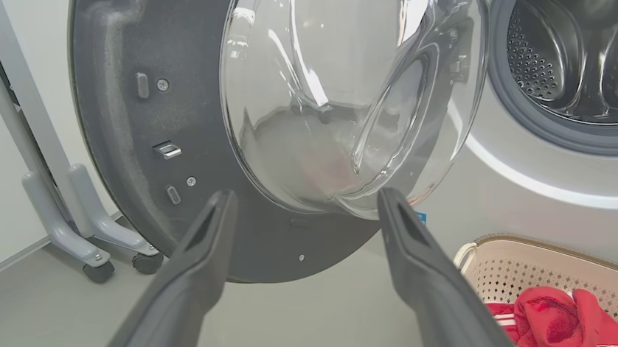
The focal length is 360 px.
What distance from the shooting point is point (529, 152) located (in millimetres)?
525

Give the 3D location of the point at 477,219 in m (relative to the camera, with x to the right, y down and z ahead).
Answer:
(0.276, 0.076, 0.595)

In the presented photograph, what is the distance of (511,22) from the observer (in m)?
0.49

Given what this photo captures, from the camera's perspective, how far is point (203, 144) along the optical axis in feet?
0.84

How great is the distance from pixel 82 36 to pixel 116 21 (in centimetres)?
2.2

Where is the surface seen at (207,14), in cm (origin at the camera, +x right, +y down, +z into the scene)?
(-6.8, -10.7, 23.3)

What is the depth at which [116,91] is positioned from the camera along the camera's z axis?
217 mm

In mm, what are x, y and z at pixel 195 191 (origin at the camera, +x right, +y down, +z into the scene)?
(-83, 13, 261)

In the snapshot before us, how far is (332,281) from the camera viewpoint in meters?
0.68

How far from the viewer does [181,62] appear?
234 mm

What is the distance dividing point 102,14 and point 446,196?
54.8cm

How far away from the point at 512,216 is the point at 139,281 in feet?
2.06

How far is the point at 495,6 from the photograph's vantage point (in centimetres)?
46.2

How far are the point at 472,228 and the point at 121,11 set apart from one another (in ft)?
1.92

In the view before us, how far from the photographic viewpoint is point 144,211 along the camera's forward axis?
24.9cm

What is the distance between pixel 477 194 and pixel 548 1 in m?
0.29

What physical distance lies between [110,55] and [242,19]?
0.288 ft

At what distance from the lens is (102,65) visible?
0.21 metres
